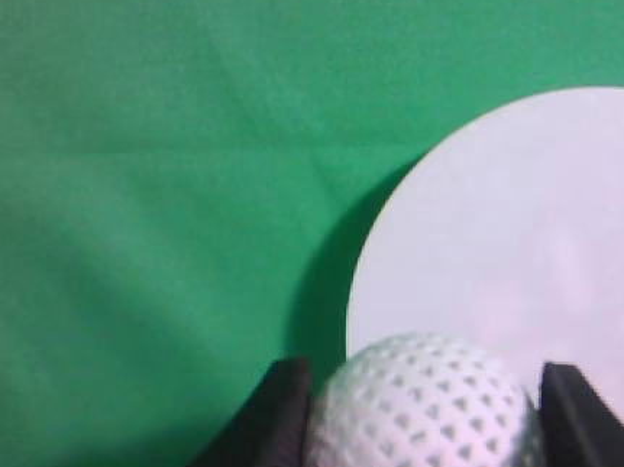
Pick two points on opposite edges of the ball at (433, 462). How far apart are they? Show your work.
Real span ≈ 3.4 cm
Edges: (307, 462), (543, 462)
Apparent span = 543 − 307 = 236 px
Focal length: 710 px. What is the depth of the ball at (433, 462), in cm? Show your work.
Distance = focal length × real span ÷ apparent span = 710 × 3.4 ÷ 236 = 10.2 cm
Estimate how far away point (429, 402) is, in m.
0.099
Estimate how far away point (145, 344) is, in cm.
20.2
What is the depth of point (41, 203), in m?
0.206
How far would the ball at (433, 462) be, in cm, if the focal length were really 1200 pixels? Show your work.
Distance = focal length × real span ÷ apparent span = 1200 × 3.4 ÷ 236 = 17.3 cm
